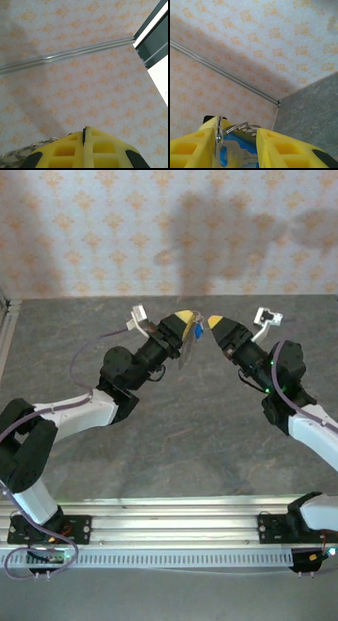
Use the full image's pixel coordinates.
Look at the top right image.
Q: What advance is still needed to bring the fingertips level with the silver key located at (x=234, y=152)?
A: 19 mm
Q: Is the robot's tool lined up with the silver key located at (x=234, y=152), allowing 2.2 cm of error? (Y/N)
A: N
